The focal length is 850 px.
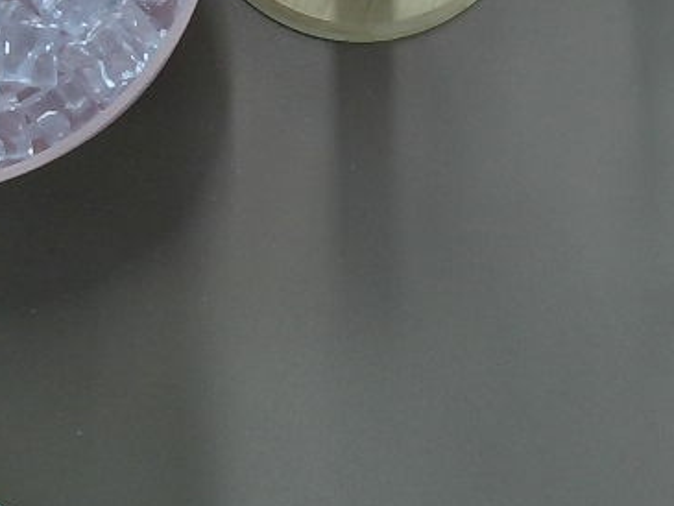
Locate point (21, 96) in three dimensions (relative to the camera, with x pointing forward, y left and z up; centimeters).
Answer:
(29.1, 11.1, 5.5)

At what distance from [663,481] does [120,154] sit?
0.268 meters

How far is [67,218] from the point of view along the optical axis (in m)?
0.357

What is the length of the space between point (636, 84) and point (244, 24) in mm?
170

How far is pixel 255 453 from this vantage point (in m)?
0.365

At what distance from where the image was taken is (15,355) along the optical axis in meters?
0.357

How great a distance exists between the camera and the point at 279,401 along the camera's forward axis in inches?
14.39

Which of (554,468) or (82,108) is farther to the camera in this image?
(554,468)

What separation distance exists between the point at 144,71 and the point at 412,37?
14.4 cm

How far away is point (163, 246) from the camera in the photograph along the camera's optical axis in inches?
14.17

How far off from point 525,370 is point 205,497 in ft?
0.475

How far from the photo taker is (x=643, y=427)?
1.235ft

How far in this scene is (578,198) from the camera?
14.65 inches

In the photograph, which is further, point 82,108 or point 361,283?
point 361,283

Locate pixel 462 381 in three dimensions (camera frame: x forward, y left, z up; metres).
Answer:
(0.371, -0.053, -0.054)

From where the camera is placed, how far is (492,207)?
1.212 ft

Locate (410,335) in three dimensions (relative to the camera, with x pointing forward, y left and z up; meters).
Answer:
(0.369, -0.031, -0.034)

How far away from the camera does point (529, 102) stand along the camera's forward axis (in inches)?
14.54

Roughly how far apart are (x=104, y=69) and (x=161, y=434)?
160 mm

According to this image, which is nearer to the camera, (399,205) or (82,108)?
(82,108)

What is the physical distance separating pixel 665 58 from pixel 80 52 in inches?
9.70
